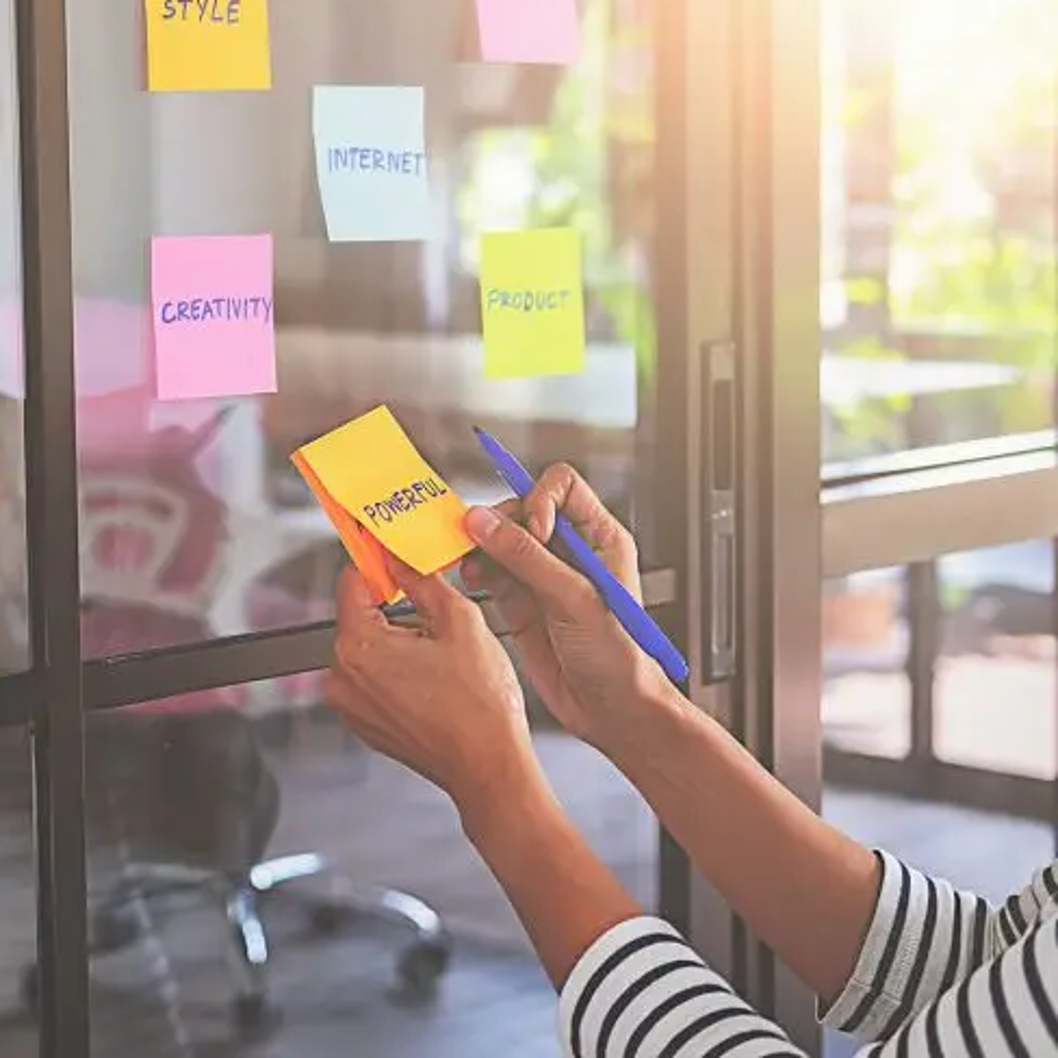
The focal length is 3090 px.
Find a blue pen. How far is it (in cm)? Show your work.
Location: (592, 569)
Edge pixels: (475, 428), (684, 679)
Size in pixels = √((684 - 475)² + (679 - 428)²) = 327 px
True size ≈ 13.5 cm
Distance = focal length × true size / size in pixels = 3090 × 13.5 / 327 = 127.6 cm
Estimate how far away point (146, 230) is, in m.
1.41
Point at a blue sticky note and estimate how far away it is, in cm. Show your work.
Location: (371, 163)
Edge pixels: (358, 87), (386, 239)
Size in pixels = √((386 - 358)² + (239 - 87)²) = 155 px
True size ≈ 7.5 cm
Distance = focal length × true size / size in pixels = 3090 × 7.5 / 155 = 149.5 cm
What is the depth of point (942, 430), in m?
1.90
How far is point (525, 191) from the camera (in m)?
1.57
